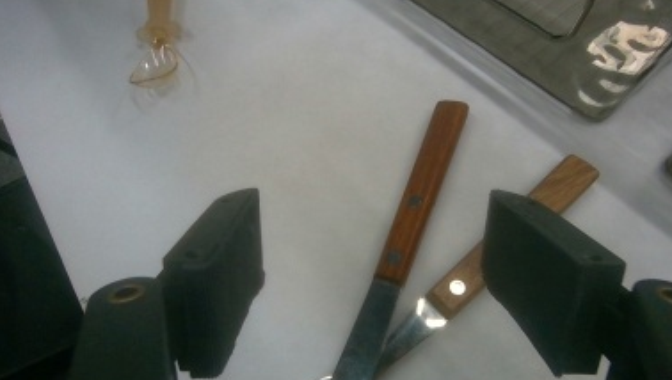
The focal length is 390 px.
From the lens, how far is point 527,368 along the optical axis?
0.15 metres

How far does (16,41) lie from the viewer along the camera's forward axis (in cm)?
25.2

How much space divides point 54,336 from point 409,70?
22.4cm

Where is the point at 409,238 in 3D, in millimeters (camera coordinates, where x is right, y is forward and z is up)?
(31, 161, -20)

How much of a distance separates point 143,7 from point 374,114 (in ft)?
0.59

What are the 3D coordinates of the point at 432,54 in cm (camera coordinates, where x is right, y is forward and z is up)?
(5.6, 22.3, 7.9)

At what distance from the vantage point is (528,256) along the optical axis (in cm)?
8.0

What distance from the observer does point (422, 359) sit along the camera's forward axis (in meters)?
0.15

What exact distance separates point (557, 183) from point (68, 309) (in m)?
0.24

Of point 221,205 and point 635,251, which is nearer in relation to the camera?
point 221,205

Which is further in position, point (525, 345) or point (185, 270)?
point (525, 345)

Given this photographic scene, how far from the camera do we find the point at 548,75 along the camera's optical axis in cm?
19.4

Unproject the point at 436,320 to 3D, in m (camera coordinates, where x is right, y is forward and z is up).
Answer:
(0.039, 0.150, -0.051)

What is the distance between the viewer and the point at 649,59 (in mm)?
156

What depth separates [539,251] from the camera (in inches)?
3.01

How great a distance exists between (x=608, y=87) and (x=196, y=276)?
0.19 metres

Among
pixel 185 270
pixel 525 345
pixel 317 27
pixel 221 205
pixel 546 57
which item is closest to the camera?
pixel 185 270

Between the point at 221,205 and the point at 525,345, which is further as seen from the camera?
the point at 525,345

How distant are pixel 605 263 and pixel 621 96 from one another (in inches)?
5.96

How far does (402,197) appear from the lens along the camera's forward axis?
173 millimetres

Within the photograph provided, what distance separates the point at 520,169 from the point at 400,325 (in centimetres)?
9.6

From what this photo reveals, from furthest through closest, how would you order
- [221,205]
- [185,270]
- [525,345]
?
[525,345], [221,205], [185,270]

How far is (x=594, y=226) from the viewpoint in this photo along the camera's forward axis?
0.560 ft
